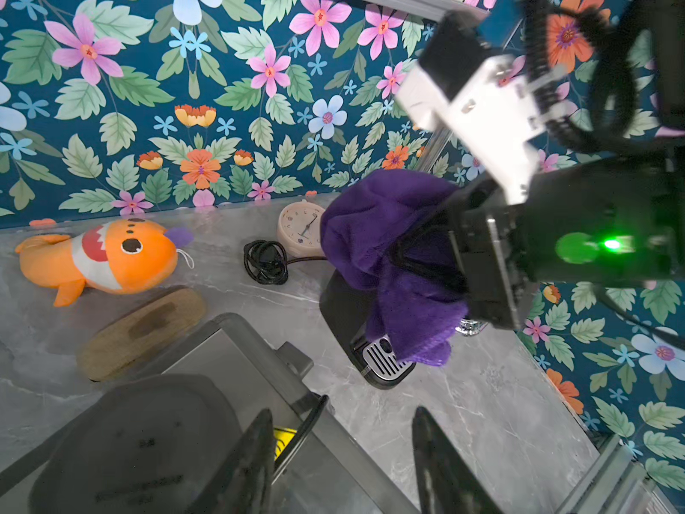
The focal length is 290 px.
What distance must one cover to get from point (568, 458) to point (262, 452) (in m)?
0.704

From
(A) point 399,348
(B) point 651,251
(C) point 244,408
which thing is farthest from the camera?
(A) point 399,348

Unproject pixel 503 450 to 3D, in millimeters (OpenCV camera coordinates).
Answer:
(284, 320, 497)

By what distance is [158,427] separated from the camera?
12.2 centimetres

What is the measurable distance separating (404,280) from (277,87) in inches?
17.86

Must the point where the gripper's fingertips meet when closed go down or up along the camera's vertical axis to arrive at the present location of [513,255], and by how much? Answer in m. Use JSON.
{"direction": "up", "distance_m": 0.052}

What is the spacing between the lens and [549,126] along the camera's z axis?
13.6 cm

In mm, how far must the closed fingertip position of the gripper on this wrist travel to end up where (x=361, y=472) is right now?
108

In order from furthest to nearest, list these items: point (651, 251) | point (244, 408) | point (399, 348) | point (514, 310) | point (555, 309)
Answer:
point (555, 309) > point (399, 348) > point (244, 408) > point (514, 310) > point (651, 251)

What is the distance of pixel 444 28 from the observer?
13.8 centimetres

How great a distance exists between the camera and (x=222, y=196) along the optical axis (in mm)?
628

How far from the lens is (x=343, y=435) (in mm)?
187

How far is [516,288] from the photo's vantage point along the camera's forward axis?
0.146 m

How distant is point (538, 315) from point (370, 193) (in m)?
0.667

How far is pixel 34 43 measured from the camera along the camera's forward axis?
13.73 inches

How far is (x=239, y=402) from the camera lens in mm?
179

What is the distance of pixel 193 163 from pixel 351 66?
0.344 m

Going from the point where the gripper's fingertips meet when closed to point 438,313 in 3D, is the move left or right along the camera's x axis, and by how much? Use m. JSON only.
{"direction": "right", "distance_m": 0.061}

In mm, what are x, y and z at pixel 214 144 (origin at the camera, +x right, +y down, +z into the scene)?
(-235, -194, 538)

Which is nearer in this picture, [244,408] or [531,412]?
[244,408]

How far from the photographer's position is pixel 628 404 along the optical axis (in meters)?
0.560

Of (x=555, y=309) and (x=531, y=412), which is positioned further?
(x=555, y=309)

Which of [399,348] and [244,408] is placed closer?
[244,408]

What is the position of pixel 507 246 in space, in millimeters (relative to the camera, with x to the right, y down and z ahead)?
(84, -5, 143)

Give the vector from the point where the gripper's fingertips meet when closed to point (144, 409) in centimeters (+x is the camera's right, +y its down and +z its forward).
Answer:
(-8.7, 1.0, 3.0)

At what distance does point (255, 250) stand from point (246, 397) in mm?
377

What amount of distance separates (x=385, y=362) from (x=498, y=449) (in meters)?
0.246
